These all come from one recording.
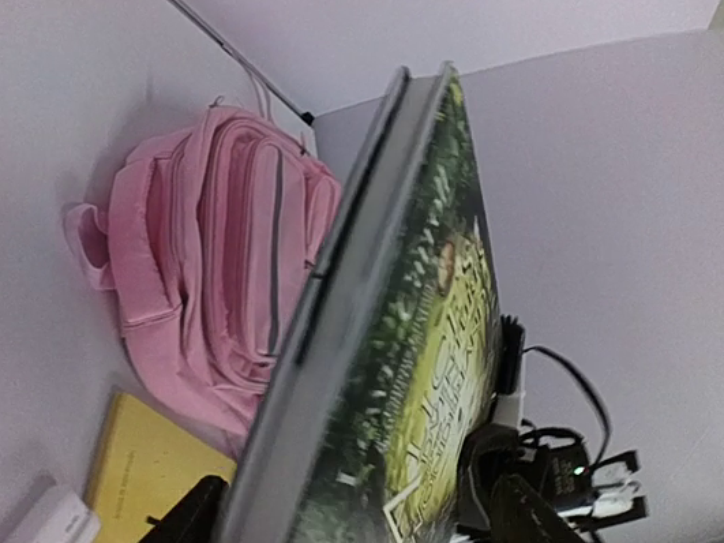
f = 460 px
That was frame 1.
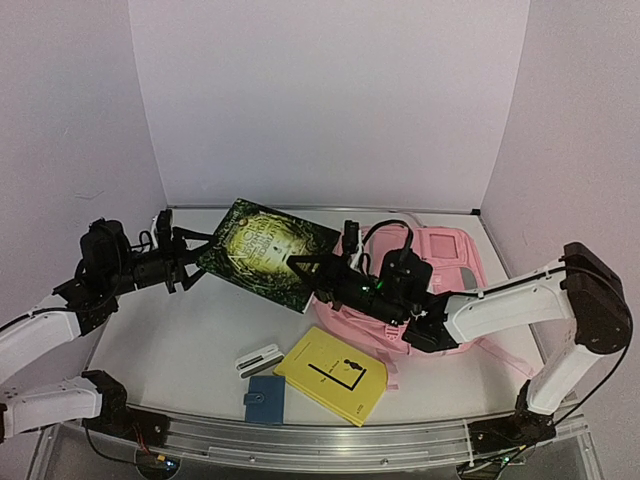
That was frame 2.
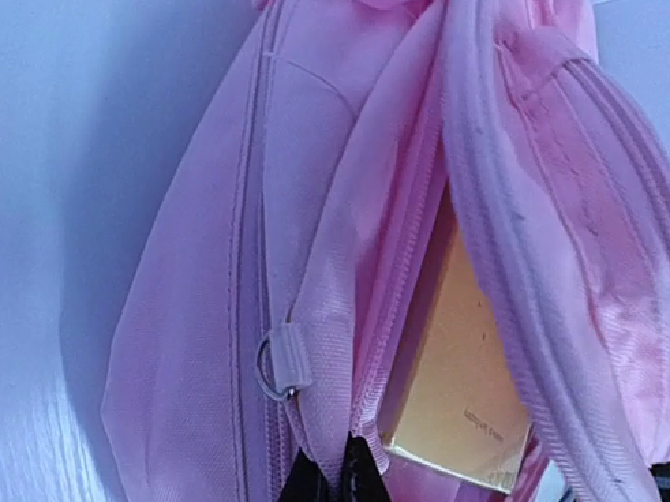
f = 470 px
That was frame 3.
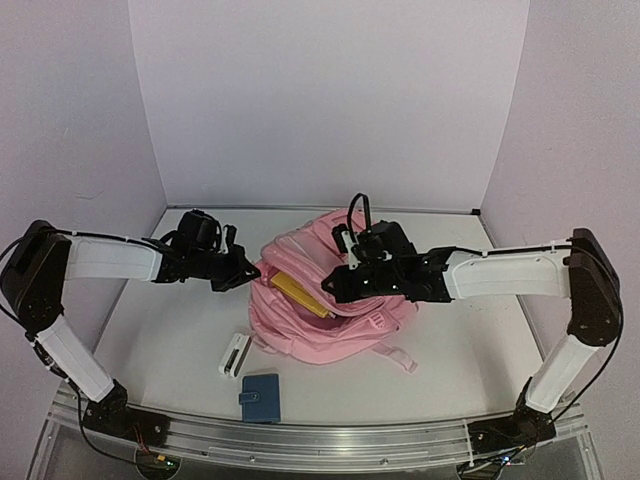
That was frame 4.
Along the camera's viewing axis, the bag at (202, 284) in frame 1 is 360mm out.
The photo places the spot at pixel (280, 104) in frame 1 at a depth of 795mm.
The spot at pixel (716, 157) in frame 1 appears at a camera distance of 718mm.
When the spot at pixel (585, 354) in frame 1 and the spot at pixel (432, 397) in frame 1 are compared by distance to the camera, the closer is the spot at pixel (432, 397) in frame 1.
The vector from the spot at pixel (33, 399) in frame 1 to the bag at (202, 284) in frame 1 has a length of 162mm.
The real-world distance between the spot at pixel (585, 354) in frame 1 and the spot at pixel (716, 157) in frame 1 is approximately 482mm.
